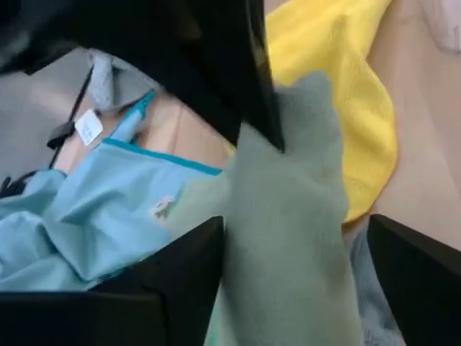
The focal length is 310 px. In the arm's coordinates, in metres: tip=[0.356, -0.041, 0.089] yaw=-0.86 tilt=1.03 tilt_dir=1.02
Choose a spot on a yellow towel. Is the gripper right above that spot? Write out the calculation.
Yellow towel: pixel (320, 30)
Going straight down, the gripper lands at: (295, 227)
Gap right in the picture: about 0.011 m
Gap up in the picture: about 0.188 m
Picture right, in the arm's axes = (cos(yaw), sin(yaw)) = (cos(-0.86), sin(-0.86)) = (0.652, -0.758)
Picture up, in the arm's axes = (-sin(yaw), cos(yaw)) = (0.758, 0.652)
Move = gap right * picture right + gap up * picture up = 0.011 * (0.652, -0.758) + 0.188 * (0.758, 0.652) = (0.150, 0.114) m
Target = tip + move = (0.356, -0.041) + (0.150, 0.114) = (0.506, 0.073) m
Length of the move = sqrt(0.150^2 + 0.114^2) = 0.188 m
Lined up (within 0.02 m)? 0.188 >= 0.02, so no
